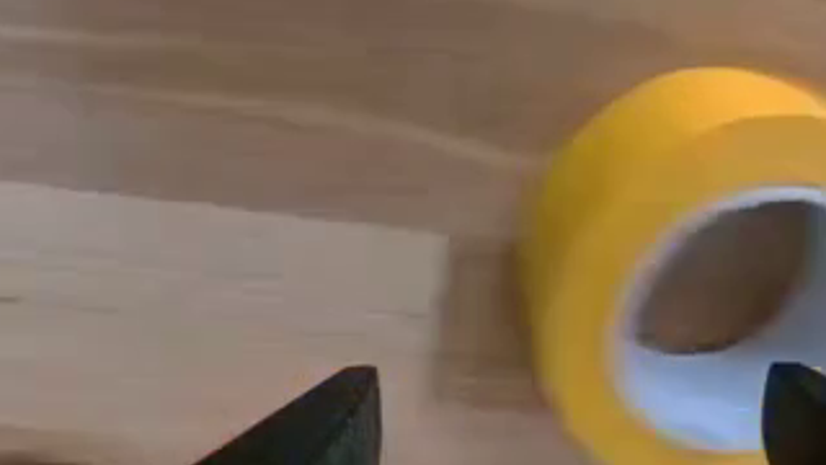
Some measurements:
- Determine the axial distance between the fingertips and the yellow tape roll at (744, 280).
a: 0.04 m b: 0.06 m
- a
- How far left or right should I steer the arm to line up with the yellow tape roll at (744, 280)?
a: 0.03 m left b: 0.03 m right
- b
